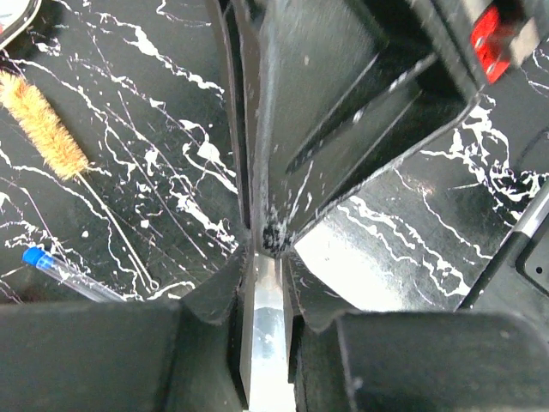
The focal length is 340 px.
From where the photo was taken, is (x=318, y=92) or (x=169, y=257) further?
(x=169, y=257)

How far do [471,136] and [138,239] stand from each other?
0.307m

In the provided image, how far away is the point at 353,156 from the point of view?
0.104m

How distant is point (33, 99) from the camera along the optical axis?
0.840ft

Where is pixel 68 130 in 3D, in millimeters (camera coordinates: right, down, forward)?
(-173, -65, 276)

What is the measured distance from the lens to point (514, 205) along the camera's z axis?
0.988 feet

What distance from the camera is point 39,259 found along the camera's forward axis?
0.843ft

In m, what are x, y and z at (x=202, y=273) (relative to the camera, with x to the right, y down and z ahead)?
(-0.061, 0.053, 0.277)

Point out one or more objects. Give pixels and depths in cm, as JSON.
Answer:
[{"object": "tan bristle brush", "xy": [43, 124], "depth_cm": 25.5}]

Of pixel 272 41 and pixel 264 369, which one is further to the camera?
pixel 264 369

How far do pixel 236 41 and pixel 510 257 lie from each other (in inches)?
12.38

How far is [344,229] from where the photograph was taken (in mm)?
288

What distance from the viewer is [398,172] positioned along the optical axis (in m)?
0.295

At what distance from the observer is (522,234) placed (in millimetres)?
300

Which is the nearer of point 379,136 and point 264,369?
point 379,136

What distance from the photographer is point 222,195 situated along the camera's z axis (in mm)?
282

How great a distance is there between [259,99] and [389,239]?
0.240m

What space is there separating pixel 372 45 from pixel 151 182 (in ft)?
0.761
